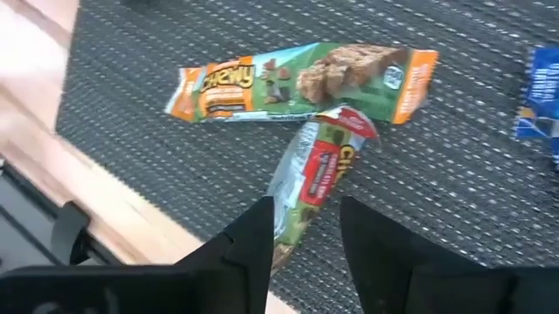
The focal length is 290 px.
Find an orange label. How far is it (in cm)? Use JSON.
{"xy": [424, 57], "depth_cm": 12.8}
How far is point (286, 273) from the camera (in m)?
0.181
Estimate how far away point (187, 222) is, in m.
0.201
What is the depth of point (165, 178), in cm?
20.0
